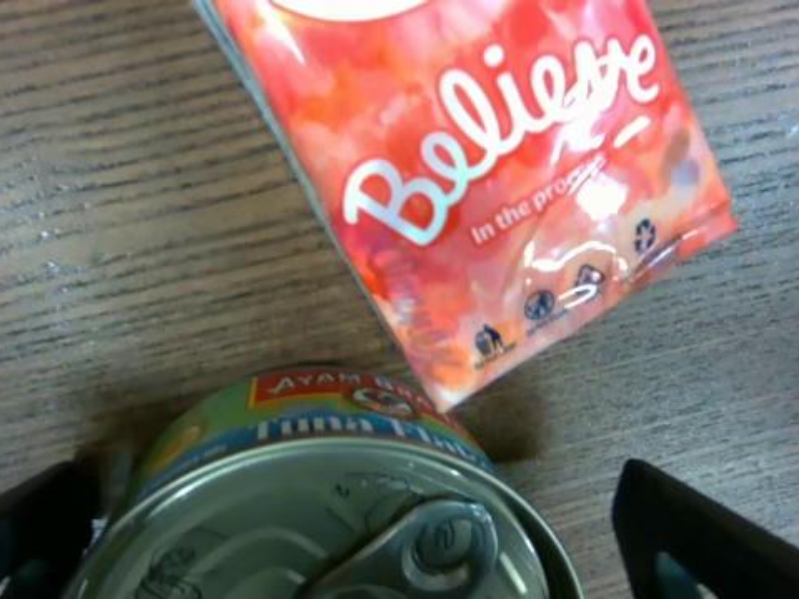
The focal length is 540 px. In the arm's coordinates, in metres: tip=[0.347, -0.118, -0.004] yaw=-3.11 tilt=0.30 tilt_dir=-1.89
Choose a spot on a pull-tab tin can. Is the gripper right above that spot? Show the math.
Pull-tab tin can: at (320, 491)
Where the gripper would land: (346, 491)
Gap right in the image ~ -0.005 m
Gap up in the image ~ 0.010 m
Image right, in the arm's axes = (cos(yaw), sin(yaw)) = (cos(-3.11), sin(-3.11)) = (-1.000, -0.032)
Image up, in the arm's axes = (-sin(yaw), cos(yaw)) = (0.032, -1.000)
Move = gap right * image right + gap up * image up = -0.005 * (-1.000, -0.032) + 0.010 * (0.032, -1.000) = (0.005, -0.010) m
Goal = tip + move = (0.347, -0.118) + (0.005, -0.010) = (0.352, -0.128) m
Distance to move = sqrt(0.005**2 + (-0.010)**2) = 0.011 m
Lined up (within 0.02 m)? 0.011 < 0.02, so yes
